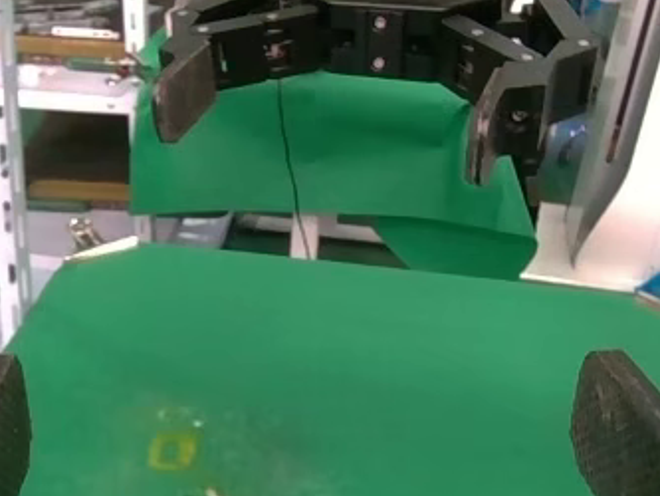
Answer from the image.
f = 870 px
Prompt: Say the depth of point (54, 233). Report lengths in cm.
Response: Roughly 171.2 centimeters from the viewpoint.

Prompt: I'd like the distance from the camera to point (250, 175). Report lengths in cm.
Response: Close to 137.0 centimeters.

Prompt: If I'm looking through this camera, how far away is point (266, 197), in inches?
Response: Approximately 54.5 inches.

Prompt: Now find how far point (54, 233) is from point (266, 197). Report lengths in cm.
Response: 56.4 centimeters or so.

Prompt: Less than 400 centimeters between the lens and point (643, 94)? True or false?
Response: True

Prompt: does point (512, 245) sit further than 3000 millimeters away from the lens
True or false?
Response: False

